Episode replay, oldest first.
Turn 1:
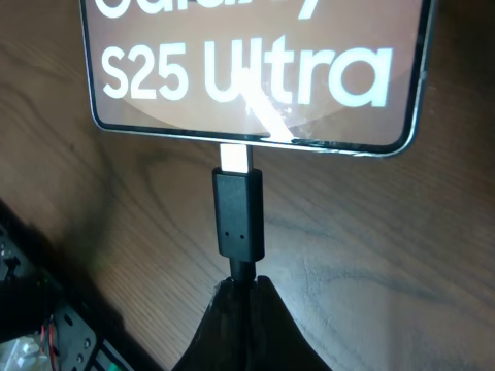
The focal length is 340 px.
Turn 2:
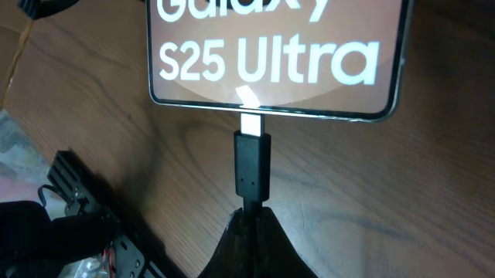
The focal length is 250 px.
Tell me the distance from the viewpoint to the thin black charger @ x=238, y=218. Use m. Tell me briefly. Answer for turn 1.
About 0.089 m from the camera.
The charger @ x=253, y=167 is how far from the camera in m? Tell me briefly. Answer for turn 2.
Approximately 0.088 m.
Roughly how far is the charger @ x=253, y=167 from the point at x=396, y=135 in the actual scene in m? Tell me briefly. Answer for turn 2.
0.206 m or so.
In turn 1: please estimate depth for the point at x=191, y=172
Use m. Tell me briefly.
0.326 m, roughly.
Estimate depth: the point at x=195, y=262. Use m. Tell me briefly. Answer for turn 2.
About 0.328 m.
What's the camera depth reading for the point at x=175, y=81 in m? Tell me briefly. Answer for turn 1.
Roughly 0.078 m.
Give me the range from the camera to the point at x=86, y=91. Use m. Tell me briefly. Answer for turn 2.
Roughly 0.493 m from the viewpoint.
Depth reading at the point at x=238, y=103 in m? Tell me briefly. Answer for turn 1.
0.074 m.
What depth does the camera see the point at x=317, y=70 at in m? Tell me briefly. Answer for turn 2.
Maybe 0.065 m.
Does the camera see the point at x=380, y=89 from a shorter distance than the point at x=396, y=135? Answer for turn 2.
Yes.
